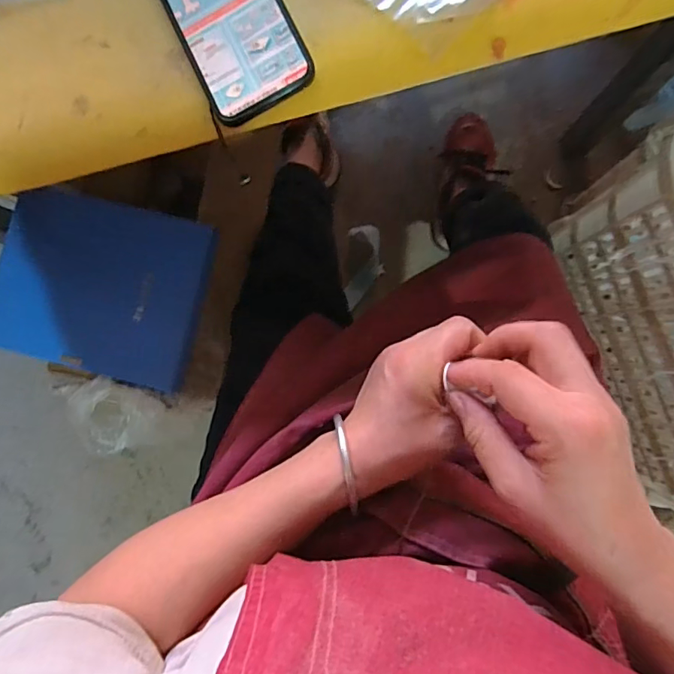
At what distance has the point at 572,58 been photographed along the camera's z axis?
967 mm

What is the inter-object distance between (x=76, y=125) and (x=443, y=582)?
0.395m

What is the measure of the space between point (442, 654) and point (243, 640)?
0.301ft

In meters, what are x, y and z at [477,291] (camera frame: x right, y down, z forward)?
(0.146, -0.049, 0.514)

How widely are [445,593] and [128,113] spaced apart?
379 mm

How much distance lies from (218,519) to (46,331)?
541 millimetres

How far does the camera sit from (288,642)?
20.9 centimetres

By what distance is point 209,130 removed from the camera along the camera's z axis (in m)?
0.343

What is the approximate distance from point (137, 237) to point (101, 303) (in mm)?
122

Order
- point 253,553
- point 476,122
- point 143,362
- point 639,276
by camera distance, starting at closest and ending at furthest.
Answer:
point 253,553
point 639,276
point 143,362
point 476,122

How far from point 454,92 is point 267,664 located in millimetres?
1123

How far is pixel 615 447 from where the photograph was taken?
252mm

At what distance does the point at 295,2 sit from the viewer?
330mm

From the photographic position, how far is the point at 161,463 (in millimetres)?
1079

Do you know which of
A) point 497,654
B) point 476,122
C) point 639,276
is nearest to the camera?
point 497,654

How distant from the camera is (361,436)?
1.067 feet

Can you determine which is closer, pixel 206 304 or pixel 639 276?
pixel 639 276

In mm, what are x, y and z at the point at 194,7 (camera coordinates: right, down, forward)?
(-104, -240, 332)

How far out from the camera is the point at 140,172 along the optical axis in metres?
0.764

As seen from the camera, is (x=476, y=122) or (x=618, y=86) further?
(x=476, y=122)

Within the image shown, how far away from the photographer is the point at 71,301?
0.705 m

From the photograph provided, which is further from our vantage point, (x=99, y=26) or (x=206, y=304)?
(x=206, y=304)

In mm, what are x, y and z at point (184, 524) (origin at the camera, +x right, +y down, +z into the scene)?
(-109, 133, 336)
